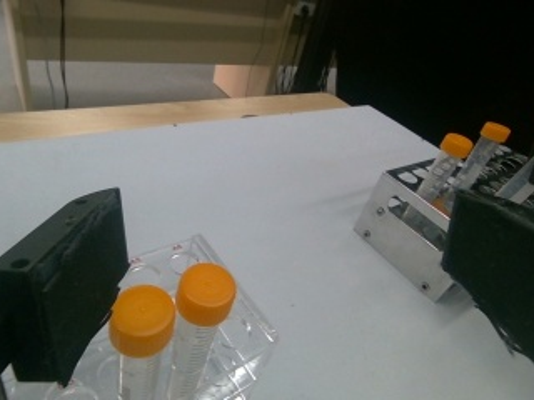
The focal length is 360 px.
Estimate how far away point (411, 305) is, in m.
0.31
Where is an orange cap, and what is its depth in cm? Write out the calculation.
Location: (142, 319)
Edges: (142, 285), (142, 357)
Size in pixels = 357 - 285 = 72 px
Physical size: about 2.2 cm
Distance = focal length * physical size / size in pixels = 360 * 2.2 / 72 = 11.0 cm
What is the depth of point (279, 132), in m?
0.51
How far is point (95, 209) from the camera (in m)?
0.08
